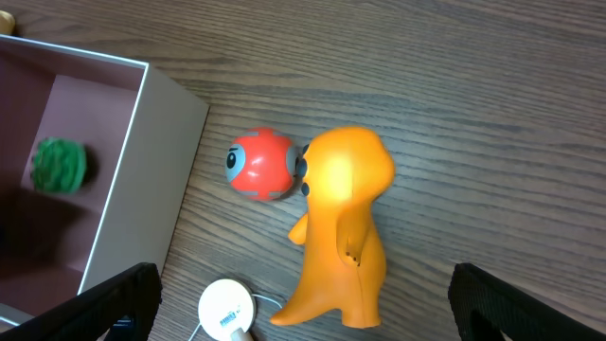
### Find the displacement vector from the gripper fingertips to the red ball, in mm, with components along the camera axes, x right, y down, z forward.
-28, -45, 131

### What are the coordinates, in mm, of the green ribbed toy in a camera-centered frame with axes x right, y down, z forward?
-218, -10, 276

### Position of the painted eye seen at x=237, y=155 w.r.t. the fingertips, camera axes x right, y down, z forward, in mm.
-47, -45, 133

